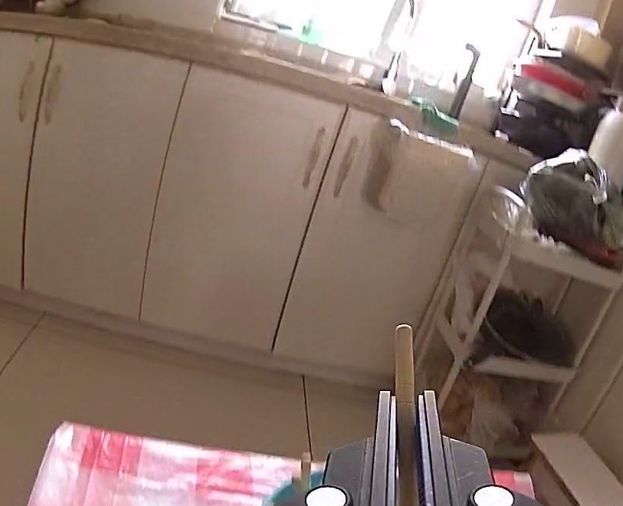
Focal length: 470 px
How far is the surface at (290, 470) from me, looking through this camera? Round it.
Roughly 44 centimeters.
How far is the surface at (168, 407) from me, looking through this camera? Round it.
Roughly 106 centimeters.
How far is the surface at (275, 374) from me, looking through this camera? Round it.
Roughly 130 centimeters.
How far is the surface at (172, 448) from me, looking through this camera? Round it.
Roughly 42 centimeters.
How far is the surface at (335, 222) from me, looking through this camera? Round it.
Roughly 114 centimeters.
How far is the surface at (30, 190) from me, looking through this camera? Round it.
Roughly 105 centimeters.
